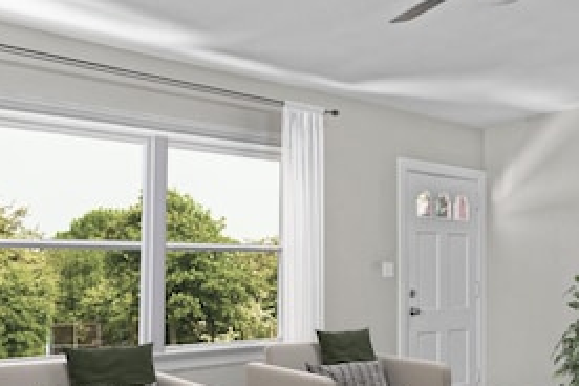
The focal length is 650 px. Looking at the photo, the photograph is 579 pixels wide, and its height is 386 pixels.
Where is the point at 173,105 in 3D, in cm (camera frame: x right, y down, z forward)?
(-74, -53, 421)

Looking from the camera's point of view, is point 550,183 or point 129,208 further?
point 550,183

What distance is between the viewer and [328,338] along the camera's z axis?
160 inches

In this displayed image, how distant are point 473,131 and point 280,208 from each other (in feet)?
7.83

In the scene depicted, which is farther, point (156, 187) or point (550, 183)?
point (550, 183)

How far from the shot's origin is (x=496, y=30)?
384cm

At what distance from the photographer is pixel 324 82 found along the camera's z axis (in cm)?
480

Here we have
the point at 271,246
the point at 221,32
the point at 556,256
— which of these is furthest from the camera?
the point at 556,256

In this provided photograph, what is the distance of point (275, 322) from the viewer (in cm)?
456

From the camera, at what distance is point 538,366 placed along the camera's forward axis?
17.7 ft

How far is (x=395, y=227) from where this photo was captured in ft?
17.4

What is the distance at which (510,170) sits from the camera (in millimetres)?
5897

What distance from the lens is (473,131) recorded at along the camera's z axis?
6.12 m

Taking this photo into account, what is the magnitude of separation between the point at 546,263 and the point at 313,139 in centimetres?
233

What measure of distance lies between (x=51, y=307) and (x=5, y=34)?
4.94 ft

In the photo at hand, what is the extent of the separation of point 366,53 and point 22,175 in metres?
2.16

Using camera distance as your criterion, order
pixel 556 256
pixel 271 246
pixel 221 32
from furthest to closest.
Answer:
pixel 556 256 > pixel 271 246 > pixel 221 32

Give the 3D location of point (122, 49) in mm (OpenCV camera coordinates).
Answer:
(-1002, -834, 4029)

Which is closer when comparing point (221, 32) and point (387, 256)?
point (221, 32)

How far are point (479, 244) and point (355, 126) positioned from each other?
1.72 metres

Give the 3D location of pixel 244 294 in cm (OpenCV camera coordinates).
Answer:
(-32, 72, 448)

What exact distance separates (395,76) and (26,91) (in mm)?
2393

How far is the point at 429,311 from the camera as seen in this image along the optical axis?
216 inches
